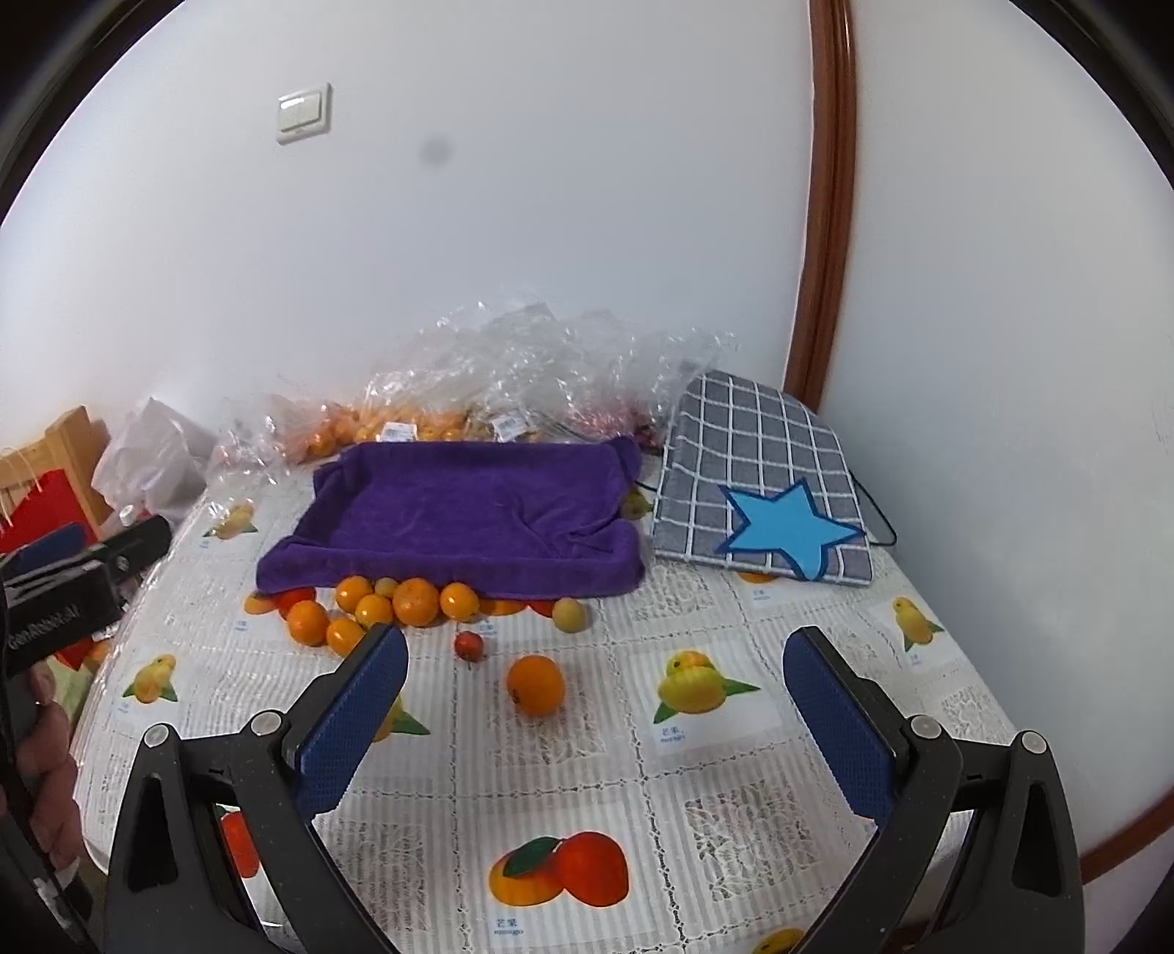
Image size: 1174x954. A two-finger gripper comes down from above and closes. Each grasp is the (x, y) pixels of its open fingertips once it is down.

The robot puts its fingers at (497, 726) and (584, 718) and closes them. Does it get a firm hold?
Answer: No

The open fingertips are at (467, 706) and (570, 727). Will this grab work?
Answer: No

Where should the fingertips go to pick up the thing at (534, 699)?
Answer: [[495, 697], [579, 689]]

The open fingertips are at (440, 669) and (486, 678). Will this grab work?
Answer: No

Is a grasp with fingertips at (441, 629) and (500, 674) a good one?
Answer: Yes

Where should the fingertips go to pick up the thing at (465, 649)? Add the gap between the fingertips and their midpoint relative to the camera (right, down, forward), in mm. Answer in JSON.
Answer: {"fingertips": [[444, 649], [496, 650]], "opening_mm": 42, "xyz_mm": [-98, 118, 331]}

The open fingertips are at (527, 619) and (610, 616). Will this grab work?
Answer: Yes

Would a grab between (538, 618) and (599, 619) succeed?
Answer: Yes

